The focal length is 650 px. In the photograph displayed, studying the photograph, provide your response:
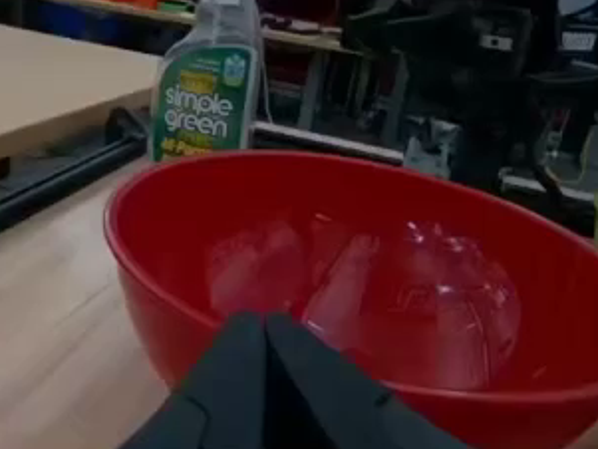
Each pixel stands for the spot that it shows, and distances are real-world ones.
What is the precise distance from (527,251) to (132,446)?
35.3cm

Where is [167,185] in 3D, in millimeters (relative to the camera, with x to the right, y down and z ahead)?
(-75, -22, 358)

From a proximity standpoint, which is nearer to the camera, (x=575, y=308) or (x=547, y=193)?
(x=575, y=308)

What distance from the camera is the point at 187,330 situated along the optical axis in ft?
0.75

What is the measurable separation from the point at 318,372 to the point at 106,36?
3114 mm

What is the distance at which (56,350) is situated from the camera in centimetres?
37.4

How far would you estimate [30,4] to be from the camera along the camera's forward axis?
281.8cm

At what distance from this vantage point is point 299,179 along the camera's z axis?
0.42 metres

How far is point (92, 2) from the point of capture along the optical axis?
263.6cm

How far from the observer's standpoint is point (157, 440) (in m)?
0.06

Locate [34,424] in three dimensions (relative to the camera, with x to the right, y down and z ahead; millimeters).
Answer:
(-137, 104, 317)

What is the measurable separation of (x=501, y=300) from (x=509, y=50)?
0.26 metres

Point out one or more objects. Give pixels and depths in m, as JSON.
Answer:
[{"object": "red bowl", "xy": [372, 300], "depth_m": 0.407}]

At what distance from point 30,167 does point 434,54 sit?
39.9 centimetres

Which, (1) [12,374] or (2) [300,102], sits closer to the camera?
(1) [12,374]

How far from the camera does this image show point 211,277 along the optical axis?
1.250ft

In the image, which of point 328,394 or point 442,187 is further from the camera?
point 442,187

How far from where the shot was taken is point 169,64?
2.025 feet
